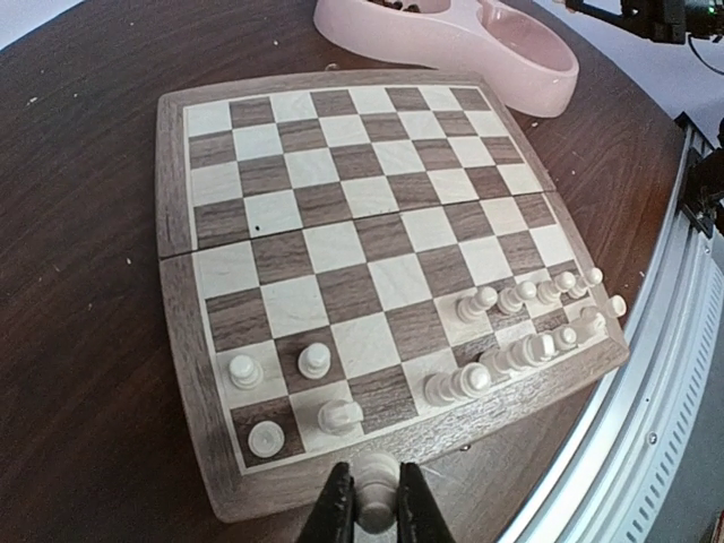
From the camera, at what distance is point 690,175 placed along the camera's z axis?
39.0cm

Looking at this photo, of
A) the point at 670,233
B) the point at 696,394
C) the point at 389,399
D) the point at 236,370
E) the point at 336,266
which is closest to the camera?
the point at 236,370

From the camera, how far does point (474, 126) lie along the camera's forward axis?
11.18 inches

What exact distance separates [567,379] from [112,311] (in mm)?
289

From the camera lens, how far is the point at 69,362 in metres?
0.178

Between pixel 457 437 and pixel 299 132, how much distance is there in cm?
21.5

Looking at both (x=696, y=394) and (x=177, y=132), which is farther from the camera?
(x=696, y=394)

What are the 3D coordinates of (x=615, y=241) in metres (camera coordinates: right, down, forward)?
(0.231, -0.039, 0.310)

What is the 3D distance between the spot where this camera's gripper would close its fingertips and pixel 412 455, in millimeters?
98

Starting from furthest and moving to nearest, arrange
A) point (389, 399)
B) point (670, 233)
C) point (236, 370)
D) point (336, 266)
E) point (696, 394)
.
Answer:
point (670, 233), point (696, 394), point (336, 266), point (389, 399), point (236, 370)

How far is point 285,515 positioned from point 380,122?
263mm

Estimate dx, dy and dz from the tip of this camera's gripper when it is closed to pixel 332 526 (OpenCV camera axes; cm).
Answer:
(-0.9, -0.6, -3.0)

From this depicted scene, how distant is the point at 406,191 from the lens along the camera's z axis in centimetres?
24.2

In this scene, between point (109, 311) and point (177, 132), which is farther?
point (177, 132)

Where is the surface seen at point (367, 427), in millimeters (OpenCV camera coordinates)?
(-3, 72, 183)

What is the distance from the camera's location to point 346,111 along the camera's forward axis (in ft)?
0.854

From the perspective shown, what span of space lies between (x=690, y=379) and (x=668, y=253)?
0.449 feet

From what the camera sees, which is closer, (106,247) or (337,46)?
(106,247)

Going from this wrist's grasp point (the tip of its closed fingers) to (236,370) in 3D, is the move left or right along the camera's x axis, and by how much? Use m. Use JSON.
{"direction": "left", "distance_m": 0.065}

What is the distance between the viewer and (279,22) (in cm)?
33.2

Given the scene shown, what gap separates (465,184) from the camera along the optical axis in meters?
0.256

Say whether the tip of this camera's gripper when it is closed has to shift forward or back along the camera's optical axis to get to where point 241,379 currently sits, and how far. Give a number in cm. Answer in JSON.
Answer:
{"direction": "forward", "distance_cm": 7.7}

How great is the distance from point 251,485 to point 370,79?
29.5 centimetres

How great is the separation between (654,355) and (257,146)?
0.362m

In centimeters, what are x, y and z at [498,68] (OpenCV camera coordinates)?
(12.5, -21.2, 32.2)

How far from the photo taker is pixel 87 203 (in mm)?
217

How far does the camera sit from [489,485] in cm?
20.5
